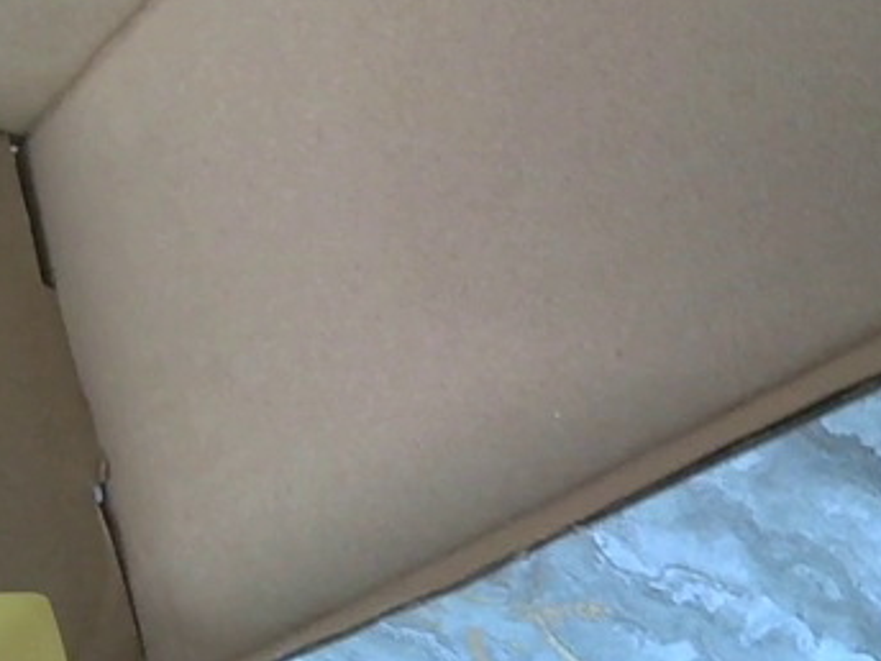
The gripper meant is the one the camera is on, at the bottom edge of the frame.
1. How far above or below the gripper's pointing line does the box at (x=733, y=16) sit in the in-hand camera? [inches] Just the number. Positive means down.
-1.5
2. The box, left of the hand or right of it?
right
3. How far must the end effector move forward until its tips are level with the box? [inches] Just the number.
3.8
